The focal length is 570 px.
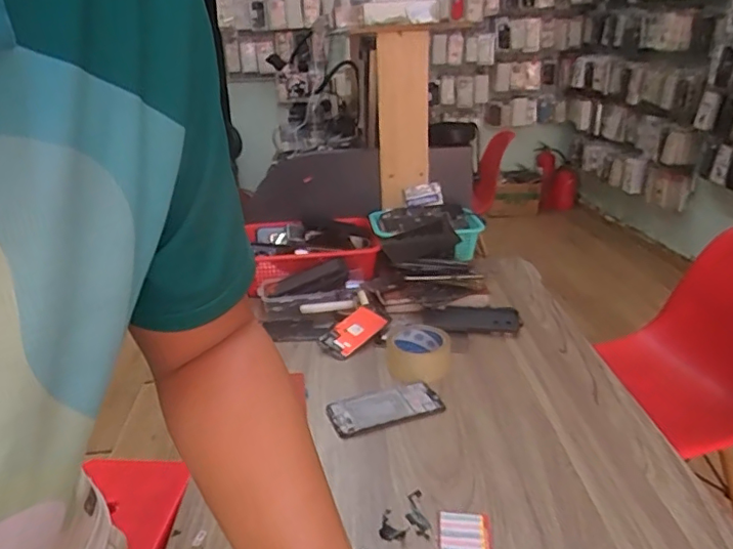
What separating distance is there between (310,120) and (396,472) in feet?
6.164

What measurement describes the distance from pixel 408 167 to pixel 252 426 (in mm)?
979

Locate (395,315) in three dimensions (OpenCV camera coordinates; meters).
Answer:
(0.054, 0.076, 1.055)

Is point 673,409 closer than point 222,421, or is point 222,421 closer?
point 222,421

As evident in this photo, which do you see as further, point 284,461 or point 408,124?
point 408,124

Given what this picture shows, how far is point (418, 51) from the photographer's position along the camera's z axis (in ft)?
3.878

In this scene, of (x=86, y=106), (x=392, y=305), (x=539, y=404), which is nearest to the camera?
(x=86, y=106)

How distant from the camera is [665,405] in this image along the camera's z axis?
4.794ft

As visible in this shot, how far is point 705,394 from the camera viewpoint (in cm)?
139.1

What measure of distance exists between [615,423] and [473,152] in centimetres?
74.0

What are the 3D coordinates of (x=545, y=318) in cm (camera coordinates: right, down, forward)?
(32.3, 7.9, 103.8)

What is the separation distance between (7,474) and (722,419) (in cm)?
149.4

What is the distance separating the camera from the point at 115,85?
241mm

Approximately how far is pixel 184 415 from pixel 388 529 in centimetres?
31.9

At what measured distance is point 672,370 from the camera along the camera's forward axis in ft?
4.838

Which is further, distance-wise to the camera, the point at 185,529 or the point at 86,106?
the point at 185,529

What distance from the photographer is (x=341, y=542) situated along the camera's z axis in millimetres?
356

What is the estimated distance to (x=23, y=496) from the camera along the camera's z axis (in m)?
0.276

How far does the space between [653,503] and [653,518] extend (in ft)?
0.077

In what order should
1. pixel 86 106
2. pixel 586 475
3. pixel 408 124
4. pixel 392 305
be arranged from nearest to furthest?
pixel 86 106, pixel 586 475, pixel 392 305, pixel 408 124

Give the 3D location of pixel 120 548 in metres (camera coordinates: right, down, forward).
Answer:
(-0.223, 0.249, 0.521)

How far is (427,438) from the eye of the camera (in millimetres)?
752

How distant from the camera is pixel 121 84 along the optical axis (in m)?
0.243
